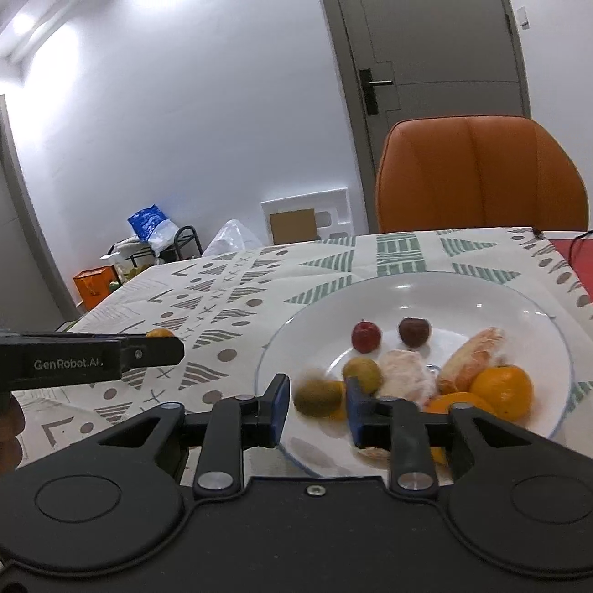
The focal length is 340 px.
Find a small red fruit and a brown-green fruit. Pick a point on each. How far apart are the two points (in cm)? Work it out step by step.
Small red fruit: pixel (366, 334), depth ≈ 25.8 cm
Brown-green fruit: pixel (414, 330), depth ≈ 24.8 cm
Difference in the image plane ≈ 3.6 cm
Depth difference = 25.8 - 24.8 = 1.0 cm
Total distance = √(difference in the image plane² + depth difference²) = √(3.6² + 1.0²) = 3.7 cm
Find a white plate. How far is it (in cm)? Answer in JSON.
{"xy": [460, 305], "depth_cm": 25.8}
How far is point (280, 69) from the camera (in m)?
1.35
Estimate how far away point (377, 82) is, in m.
1.30
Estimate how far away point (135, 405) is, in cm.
26.6
